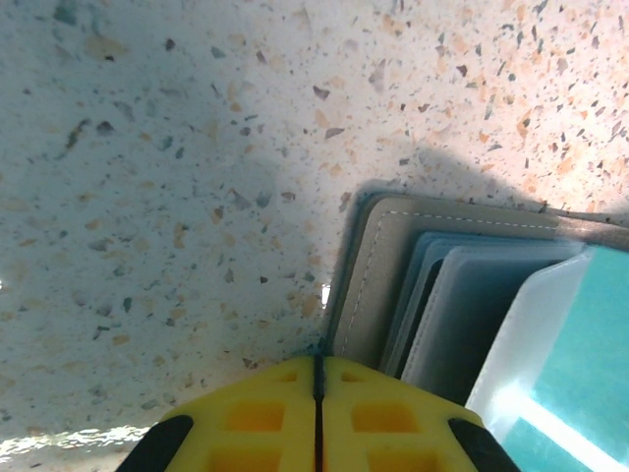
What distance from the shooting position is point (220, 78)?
0.203ft

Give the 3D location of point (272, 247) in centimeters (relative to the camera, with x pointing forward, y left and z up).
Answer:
(7.7, 0.8, -0.2)

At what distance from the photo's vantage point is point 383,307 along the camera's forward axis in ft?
0.29

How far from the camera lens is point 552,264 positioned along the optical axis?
0.10 metres

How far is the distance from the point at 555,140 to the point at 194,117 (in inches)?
3.36

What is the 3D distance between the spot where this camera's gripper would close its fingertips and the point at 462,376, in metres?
0.04

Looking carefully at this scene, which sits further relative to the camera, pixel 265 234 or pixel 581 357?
pixel 581 357

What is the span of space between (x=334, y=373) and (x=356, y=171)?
41 mm

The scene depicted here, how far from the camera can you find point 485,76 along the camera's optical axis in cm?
7.9

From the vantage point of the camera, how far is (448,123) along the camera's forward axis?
81mm

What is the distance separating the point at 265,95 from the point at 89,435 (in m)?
0.08

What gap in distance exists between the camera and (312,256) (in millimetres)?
81

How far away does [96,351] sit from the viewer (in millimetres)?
72

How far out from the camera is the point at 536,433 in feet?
0.37

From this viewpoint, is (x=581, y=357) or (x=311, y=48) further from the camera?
(x=581, y=357)

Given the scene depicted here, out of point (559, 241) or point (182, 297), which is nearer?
point (182, 297)

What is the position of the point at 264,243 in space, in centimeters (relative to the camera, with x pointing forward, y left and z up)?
(7.6, 1.0, -0.2)

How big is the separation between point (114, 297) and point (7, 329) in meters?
0.02

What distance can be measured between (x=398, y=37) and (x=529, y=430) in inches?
4.55

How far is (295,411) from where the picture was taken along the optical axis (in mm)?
64

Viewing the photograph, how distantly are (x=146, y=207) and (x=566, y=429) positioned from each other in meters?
0.12

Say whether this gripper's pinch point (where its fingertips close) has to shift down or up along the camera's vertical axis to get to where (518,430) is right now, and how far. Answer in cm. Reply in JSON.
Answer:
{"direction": "down", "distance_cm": 2.5}

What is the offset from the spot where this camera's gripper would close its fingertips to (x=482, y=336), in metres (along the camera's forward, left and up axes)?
(0.001, -0.040, 0.009)

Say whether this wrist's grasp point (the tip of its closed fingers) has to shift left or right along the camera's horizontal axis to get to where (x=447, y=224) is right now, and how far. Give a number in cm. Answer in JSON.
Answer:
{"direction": "right", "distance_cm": 2.9}

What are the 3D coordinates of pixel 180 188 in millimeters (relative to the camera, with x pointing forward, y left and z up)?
(66, 23, 8)
